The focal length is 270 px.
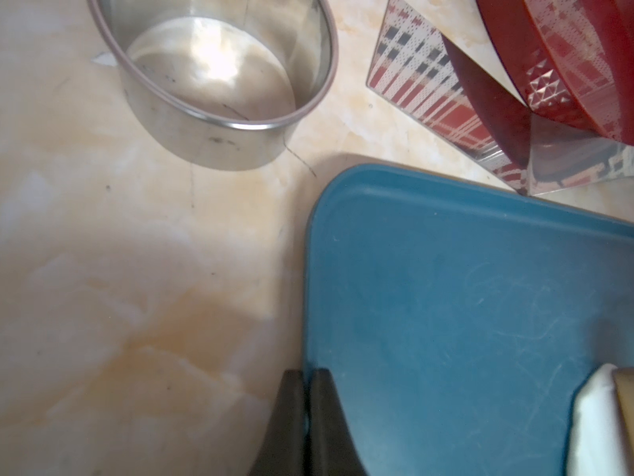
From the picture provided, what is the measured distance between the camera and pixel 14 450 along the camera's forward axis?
6.7cm

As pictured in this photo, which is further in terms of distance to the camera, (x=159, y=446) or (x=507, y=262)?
(x=507, y=262)

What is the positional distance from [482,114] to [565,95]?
2.29 inches

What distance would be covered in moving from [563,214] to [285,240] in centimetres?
19.5

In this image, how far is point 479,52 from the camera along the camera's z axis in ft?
0.644

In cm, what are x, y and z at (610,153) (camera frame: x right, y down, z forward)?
(19.9, -5.4, 19.1)

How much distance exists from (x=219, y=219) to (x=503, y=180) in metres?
0.181

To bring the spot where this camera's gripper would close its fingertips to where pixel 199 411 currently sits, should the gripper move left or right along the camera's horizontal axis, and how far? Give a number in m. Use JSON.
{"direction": "left", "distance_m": 0.034}

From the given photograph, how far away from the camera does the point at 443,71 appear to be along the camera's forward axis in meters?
0.174

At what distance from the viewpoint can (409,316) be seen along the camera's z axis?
0.412 ft

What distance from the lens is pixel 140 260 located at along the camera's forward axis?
0.086 metres

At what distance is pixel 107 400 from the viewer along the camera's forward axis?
77 millimetres

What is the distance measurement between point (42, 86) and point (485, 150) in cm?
22.1

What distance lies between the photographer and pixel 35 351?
0.072m

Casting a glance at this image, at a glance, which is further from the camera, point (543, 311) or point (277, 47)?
point (543, 311)

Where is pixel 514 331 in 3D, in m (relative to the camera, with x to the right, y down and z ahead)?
(0.107, 0.048, 0.152)

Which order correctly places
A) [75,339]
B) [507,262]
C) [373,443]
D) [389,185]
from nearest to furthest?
1. [75,339]
2. [373,443]
3. [389,185]
4. [507,262]

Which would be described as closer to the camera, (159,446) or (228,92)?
(159,446)

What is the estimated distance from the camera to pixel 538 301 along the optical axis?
0.166 metres

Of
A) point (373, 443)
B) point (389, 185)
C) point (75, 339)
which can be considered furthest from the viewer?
point (389, 185)

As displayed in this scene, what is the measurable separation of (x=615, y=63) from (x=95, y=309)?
47.9 centimetres

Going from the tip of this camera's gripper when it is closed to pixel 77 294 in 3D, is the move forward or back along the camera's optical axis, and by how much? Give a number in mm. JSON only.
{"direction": "back", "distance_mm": 18}

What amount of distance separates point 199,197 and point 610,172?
26.4 centimetres

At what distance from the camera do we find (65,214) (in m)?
0.079

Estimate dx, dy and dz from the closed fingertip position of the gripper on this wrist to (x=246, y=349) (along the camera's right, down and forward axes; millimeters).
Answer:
(-21, -12, 0)

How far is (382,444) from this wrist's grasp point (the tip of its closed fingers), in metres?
0.043

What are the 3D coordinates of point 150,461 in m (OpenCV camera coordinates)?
(-0.051, 0.064, 0.079)
